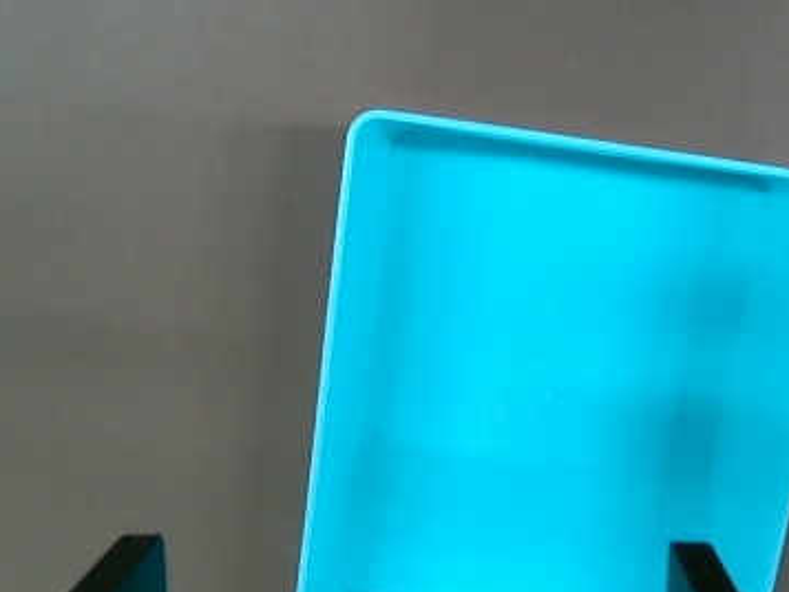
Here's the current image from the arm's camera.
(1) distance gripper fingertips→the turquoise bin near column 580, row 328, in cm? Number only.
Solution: 34.0
